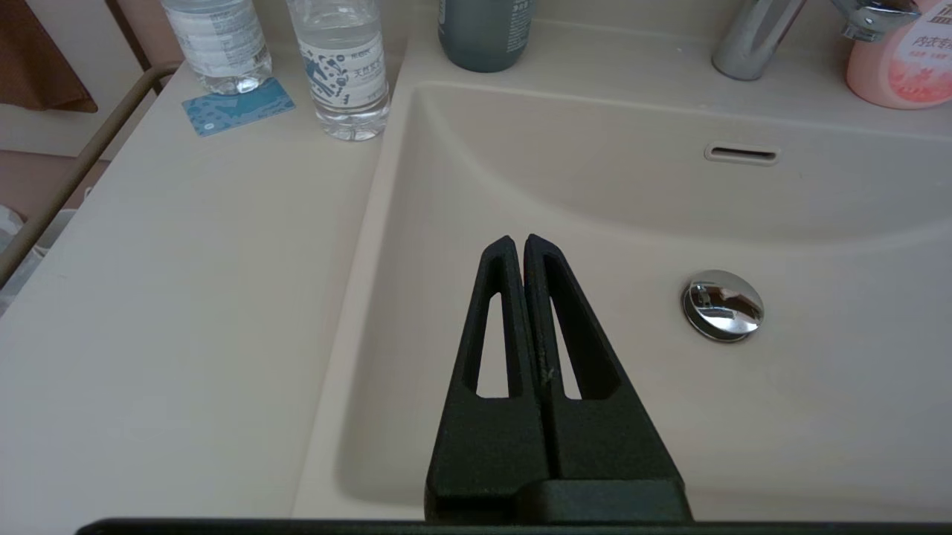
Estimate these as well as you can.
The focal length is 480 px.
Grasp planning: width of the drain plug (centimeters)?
6.7 cm
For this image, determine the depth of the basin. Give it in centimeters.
45.0 cm
